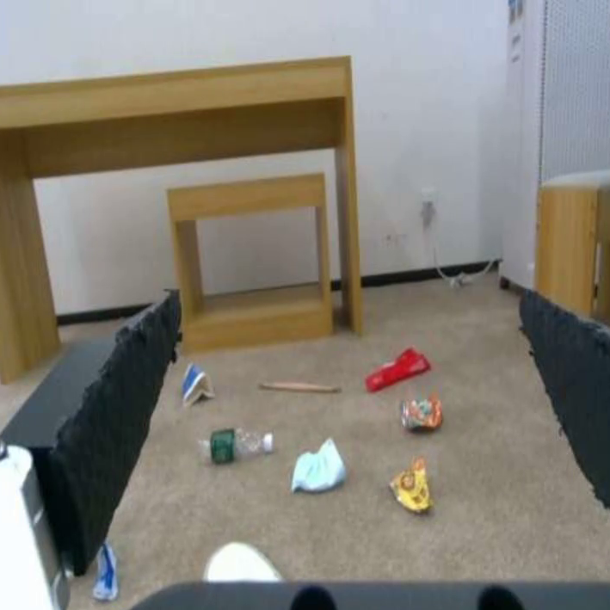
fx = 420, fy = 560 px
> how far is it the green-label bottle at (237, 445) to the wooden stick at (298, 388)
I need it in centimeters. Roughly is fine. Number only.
31
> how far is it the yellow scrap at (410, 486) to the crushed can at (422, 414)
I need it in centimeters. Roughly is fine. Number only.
22
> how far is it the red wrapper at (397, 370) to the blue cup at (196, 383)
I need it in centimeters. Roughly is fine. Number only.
61
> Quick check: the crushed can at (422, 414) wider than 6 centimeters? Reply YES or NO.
YES
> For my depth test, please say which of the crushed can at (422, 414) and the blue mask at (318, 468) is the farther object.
crushed can
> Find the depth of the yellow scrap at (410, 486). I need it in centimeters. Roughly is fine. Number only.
82
